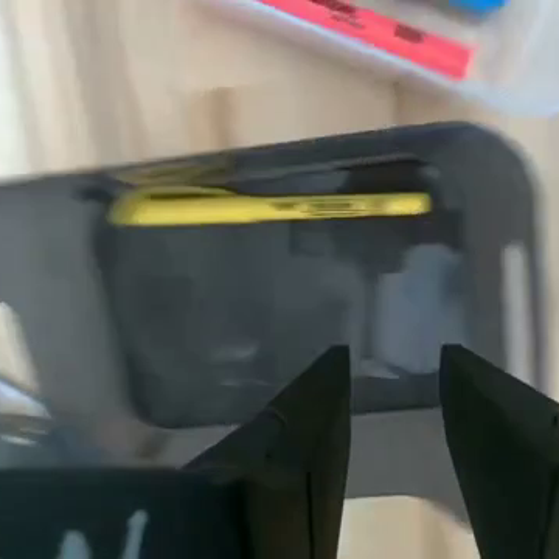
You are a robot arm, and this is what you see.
<question>Where's the yellow highlighter relative to the claw, left or right? Return JSON.</question>
<answer>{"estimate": "left"}</answer>
<question>What is the up/down distance the TCP must travel in the tool frame to align with the yellow highlighter? In cm, please. Return JSON. Positive means down.</question>
<answer>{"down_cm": -1.3}</answer>
<question>Would the hand remain short of the yellow highlighter following a 30 cm forward move along its axis? Return JSON.</question>
<answer>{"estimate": false}</answer>
